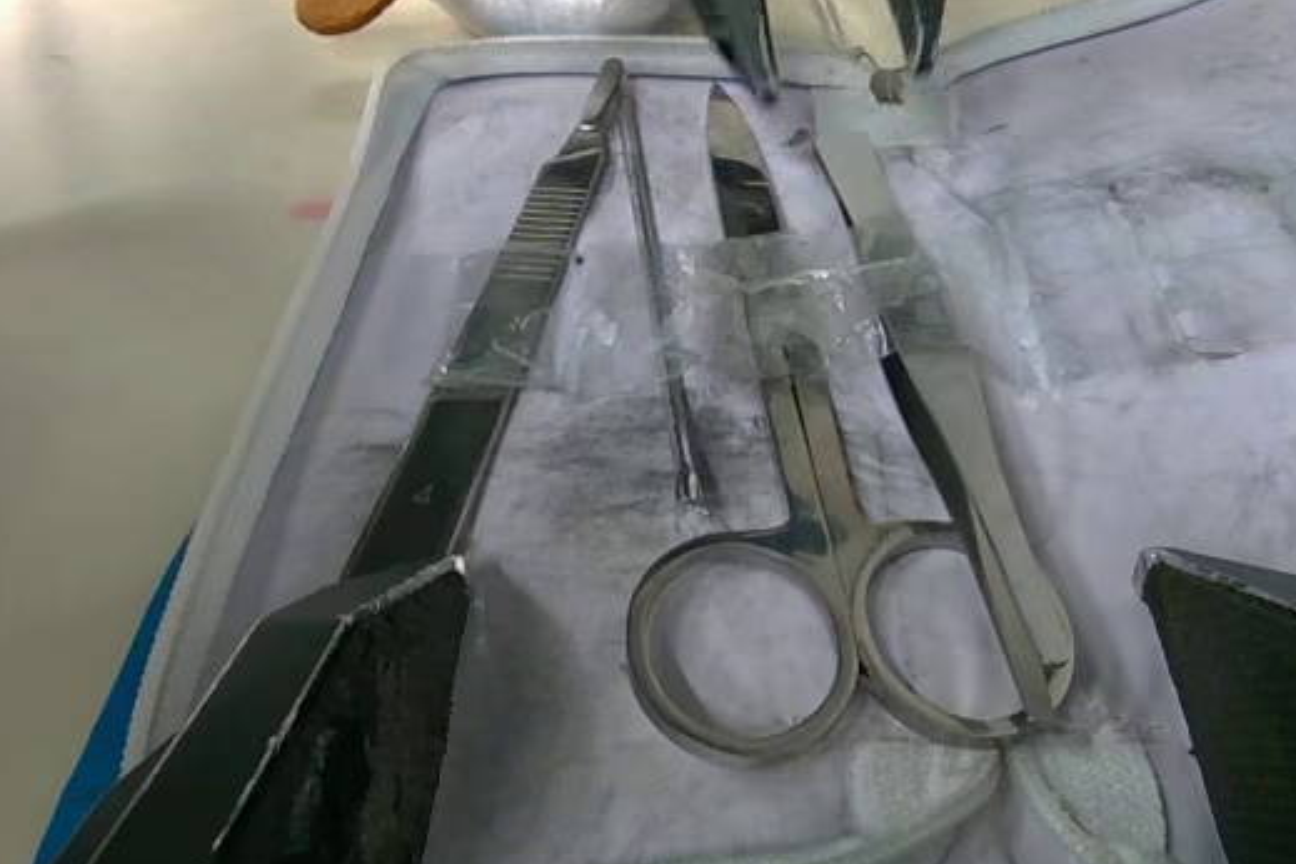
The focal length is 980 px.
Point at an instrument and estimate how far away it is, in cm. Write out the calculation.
Position in the image: (827, 545)
Opposite edges: (699, 537), (1067, 630)
Size in pixels = √((1067 - 699)² + (630 - 537)²) = 380 px
Actual size ≈ 3.9 cm
Depth = focal length · actual size / size in pixels = 980 · 3.9 / 380 = 10.1 cm
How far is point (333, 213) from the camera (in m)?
0.14
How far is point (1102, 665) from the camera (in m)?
0.10
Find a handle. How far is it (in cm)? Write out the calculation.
Position in the image: (685, 722)
Opposite edges: (631, 684), (846, 617)
Size in pixels = √((846 - 631)² + (684 - 617)²) = 225 px
Actual size ≈ 2.3 cm
Depth = focal length · actual size / size in pixels = 980 · 2.3 / 225 = 10.0 cm
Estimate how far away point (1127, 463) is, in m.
0.11
